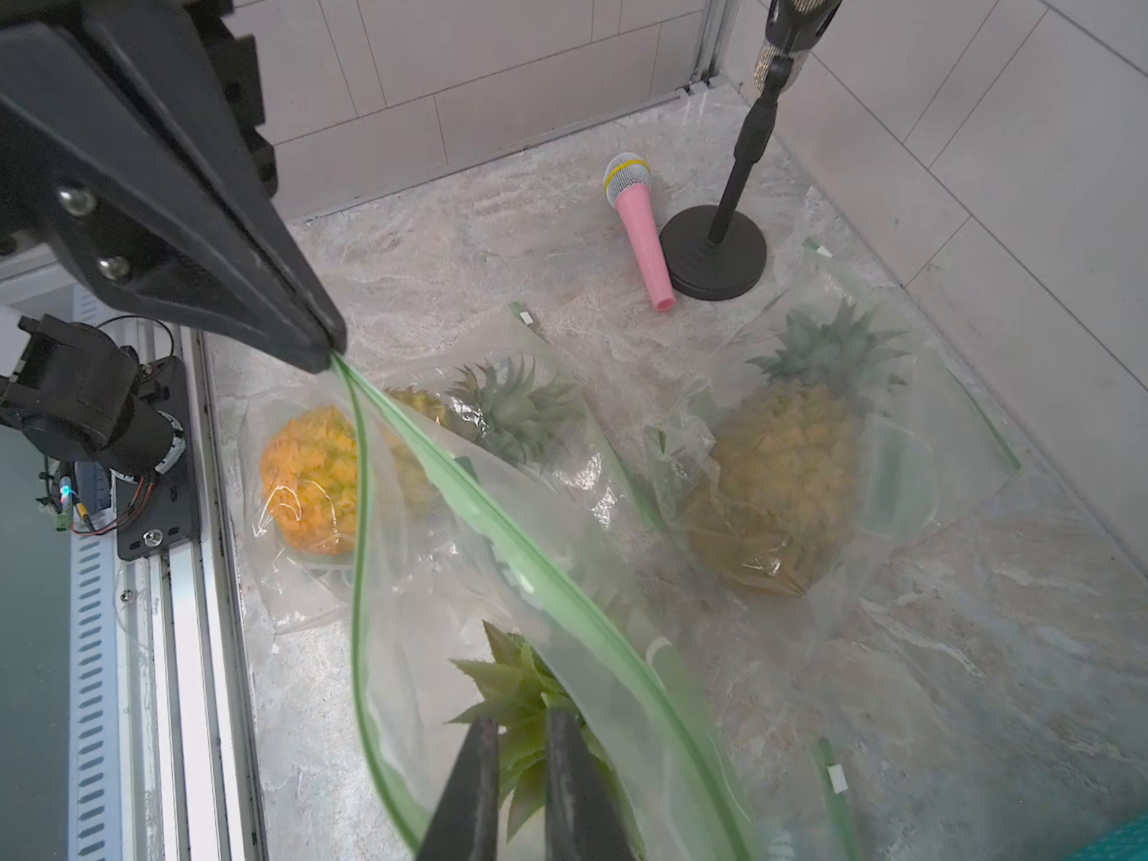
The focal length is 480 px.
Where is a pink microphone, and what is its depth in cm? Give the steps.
Location: (629, 175)
Endpoints: (622, 153), (650, 300)
Span in the image = √((650 − 622)² + (300 − 153)²) = 150 px
Physical span ≈ 15.8 cm
Depth = focal length × physical span ÷ span in the image = 480 × 15.8 ÷ 150 = 50.6 cm
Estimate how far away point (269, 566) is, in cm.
43.5
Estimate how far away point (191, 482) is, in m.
0.469
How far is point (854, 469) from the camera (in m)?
0.344
